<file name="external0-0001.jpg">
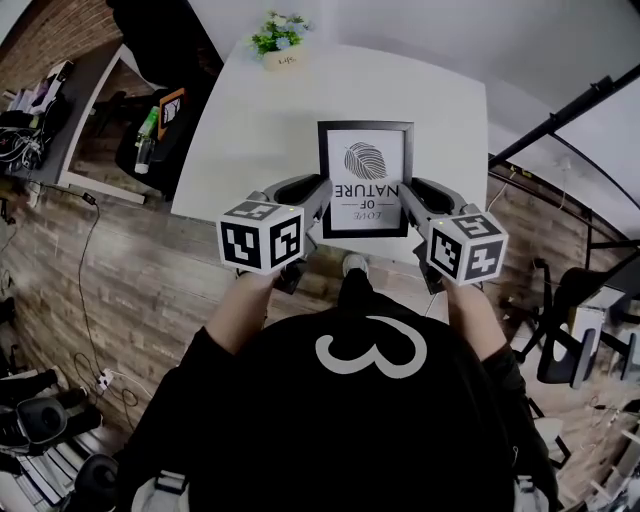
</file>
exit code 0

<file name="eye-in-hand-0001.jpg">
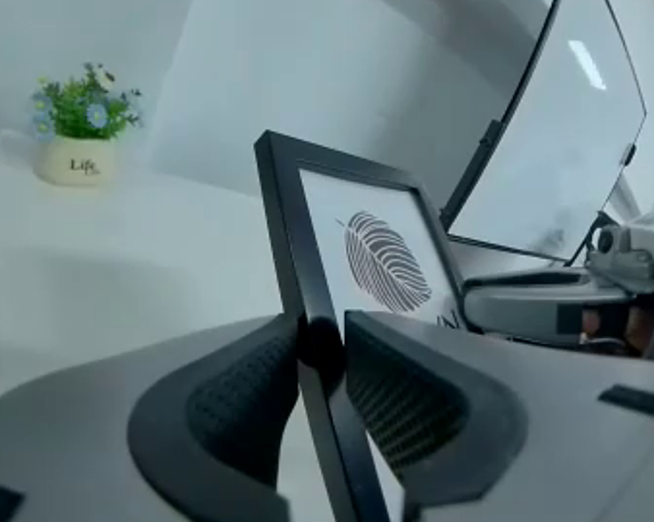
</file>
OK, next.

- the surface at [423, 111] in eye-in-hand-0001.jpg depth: 82.9cm.
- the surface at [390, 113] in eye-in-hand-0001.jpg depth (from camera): 79.8cm.
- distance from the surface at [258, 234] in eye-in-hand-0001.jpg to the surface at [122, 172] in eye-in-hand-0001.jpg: 27.8cm.
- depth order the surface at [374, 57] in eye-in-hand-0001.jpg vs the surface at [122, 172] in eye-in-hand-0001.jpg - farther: The surface at [374, 57] in eye-in-hand-0001.jpg.
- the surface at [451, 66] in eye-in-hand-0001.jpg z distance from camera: 75.8cm.
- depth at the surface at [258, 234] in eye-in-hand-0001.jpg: 52.0cm.
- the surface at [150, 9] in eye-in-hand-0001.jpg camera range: 31.7cm.
